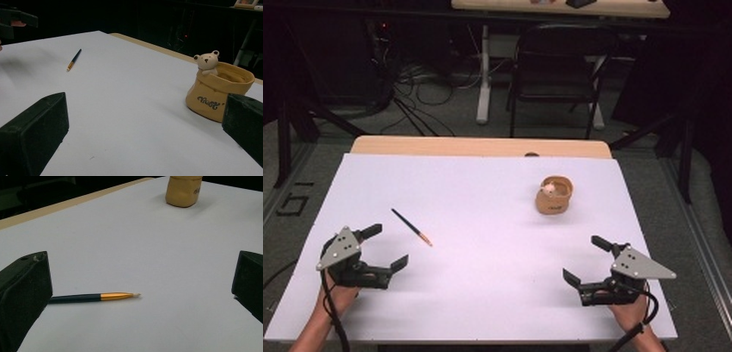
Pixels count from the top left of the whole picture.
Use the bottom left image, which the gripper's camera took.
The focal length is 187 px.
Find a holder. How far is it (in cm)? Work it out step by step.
Location: (185, 186)
Edges: (169, 177), (200, 183)
Apparent size = sqrt((200 - 169)^2 + (183 - 177)^2) = 32 px
Real size: about 6.9 cm
Distance = focal length * real size / apparent size = 187 * 6.9 / 32 = 40.3 cm
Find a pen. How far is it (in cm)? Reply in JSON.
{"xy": [93, 297], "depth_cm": 20.1}
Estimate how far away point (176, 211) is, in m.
0.400
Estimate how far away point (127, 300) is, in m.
0.203
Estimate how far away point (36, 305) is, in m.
0.078
